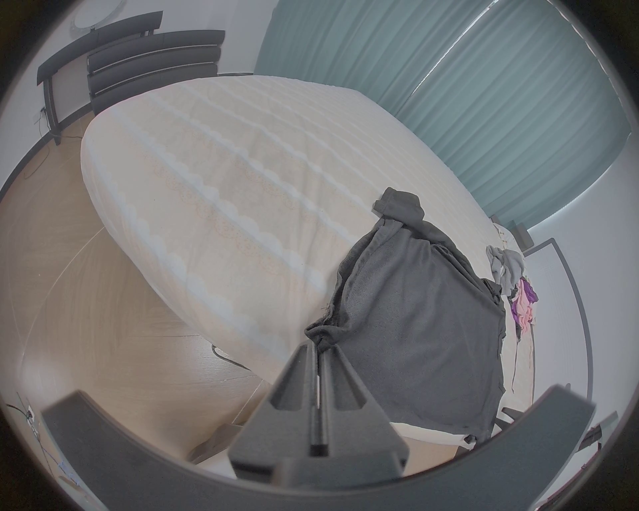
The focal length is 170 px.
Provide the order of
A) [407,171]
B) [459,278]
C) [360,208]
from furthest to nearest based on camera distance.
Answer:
[407,171]
[459,278]
[360,208]

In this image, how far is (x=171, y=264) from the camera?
124 mm

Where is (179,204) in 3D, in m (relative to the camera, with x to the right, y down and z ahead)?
(-0.140, -0.051, 0.141)

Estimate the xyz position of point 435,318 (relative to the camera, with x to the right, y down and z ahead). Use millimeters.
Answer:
(181, 98, 229)

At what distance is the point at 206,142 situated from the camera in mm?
183

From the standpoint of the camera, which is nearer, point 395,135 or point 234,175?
point 234,175

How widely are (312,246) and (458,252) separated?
0.31 m

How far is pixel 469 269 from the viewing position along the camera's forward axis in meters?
0.30

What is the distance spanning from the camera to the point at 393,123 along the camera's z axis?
2.533 feet

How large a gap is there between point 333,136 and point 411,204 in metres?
0.23

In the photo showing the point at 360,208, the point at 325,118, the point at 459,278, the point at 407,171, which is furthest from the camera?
the point at 407,171

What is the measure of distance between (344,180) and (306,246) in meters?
0.15

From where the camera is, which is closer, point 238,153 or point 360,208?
point 238,153

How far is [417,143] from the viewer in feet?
2.57

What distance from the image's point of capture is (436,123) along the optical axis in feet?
3.38

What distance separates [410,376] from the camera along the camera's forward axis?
16.7 cm

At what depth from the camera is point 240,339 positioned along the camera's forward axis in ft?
0.43

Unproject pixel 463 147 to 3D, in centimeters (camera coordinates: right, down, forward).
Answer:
(122.2, -91.3, 103.3)

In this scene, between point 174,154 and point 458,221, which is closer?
point 174,154

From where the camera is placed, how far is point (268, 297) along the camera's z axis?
147 mm

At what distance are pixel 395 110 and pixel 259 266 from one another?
5.705 ft

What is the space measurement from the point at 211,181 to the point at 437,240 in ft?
1.18

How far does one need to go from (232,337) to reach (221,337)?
13 millimetres
